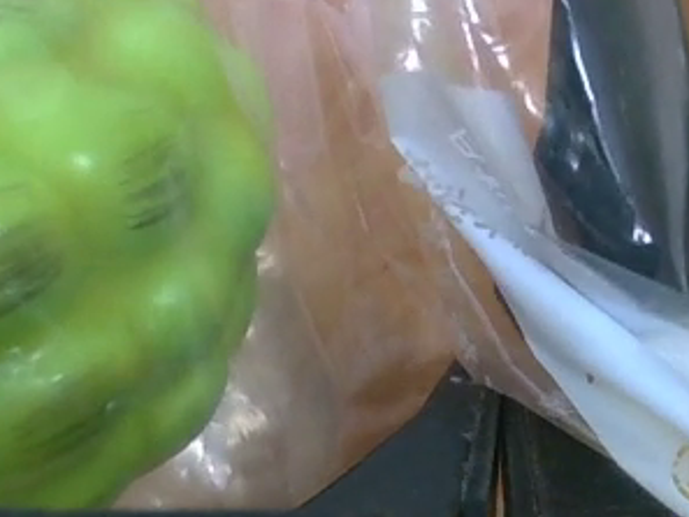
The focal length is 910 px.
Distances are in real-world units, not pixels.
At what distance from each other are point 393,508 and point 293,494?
61 mm

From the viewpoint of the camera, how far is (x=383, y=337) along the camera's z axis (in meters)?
0.15

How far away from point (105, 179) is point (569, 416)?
60 mm

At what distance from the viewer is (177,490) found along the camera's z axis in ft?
0.45

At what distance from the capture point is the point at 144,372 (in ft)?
0.27

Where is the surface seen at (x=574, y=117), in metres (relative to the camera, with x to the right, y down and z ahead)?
(0.026, -0.016, 0.099)

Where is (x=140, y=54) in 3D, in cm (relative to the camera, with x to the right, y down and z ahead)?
(-1.7, -1.8, 8.3)

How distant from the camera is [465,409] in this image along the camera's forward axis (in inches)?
4.39

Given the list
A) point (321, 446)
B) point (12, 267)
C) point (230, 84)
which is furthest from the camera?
point (321, 446)

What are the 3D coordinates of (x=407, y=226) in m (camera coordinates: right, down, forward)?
(0.010, -0.005, 0.148)

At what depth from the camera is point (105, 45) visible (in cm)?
8.1

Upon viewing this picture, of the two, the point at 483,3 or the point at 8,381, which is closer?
the point at 8,381

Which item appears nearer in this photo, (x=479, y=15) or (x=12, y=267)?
(x=12, y=267)

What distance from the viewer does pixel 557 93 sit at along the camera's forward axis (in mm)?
102

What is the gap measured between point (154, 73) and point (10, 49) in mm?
13

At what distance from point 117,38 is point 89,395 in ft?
0.10

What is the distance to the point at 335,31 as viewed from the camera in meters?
0.16

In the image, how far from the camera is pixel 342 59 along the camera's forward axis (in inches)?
6.09

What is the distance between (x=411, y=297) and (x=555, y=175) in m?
0.05

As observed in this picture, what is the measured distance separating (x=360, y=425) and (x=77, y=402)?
0.07 meters

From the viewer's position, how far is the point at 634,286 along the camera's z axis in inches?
3.73

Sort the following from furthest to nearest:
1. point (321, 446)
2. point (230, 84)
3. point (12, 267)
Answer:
point (321, 446)
point (230, 84)
point (12, 267)

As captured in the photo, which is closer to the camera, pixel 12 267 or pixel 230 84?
pixel 12 267
